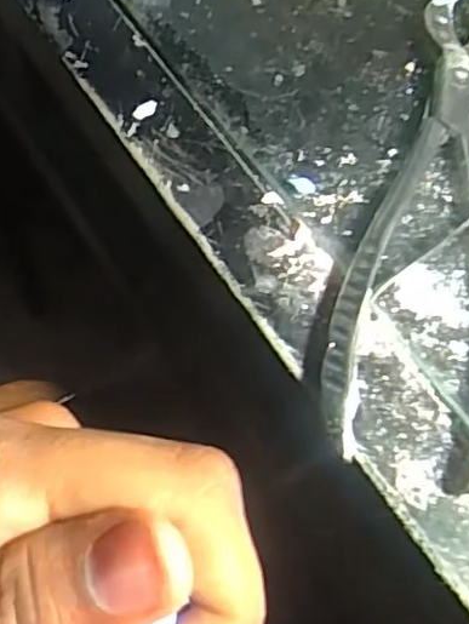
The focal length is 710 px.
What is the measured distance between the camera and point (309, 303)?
9.64 inches

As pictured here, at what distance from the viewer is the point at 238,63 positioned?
0.289m

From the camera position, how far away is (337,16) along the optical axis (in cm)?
30.3

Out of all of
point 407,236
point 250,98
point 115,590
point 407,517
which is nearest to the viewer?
point 115,590

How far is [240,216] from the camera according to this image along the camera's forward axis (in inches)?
10.21

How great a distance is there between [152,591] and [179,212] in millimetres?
172

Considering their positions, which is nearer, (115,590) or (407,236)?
(115,590)

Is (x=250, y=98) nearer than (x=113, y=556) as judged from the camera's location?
No

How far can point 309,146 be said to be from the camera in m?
0.273

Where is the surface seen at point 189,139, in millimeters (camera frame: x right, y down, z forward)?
(-18, -64, 273)

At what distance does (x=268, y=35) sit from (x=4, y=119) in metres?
0.544

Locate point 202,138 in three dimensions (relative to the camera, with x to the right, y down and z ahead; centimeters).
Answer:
(-1.3, -6.5, 27.5)

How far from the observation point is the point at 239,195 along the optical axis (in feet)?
0.866

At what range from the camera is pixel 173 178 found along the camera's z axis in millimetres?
263

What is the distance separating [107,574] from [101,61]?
231 mm

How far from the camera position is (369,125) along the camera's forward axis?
0.279 m

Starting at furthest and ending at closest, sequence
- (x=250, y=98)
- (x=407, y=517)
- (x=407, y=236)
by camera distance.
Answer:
(x=250, y=98) > (x=407, y=236) > (x=407, y=517)

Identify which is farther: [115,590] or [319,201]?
[319,201]

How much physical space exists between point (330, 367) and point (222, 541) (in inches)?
4.23

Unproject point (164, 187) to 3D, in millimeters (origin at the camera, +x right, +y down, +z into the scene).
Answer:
(-26, -45, 262)

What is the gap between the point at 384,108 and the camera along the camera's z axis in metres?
0.283

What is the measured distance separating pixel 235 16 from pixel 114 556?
249mm

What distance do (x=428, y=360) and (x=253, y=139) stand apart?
104 millimetres
